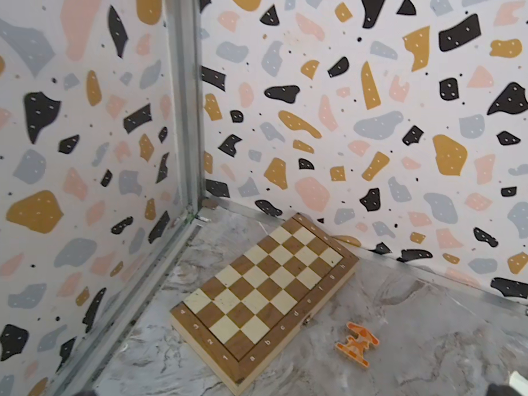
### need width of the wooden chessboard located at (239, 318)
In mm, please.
Somewhere near 123 millimetres.

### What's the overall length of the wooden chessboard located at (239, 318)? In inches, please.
I'd say 9.4 inches.

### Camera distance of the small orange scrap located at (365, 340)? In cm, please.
Approximately 49.3 centimetres.

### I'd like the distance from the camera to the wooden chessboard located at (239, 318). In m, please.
Somewhere near 0.467 metres.

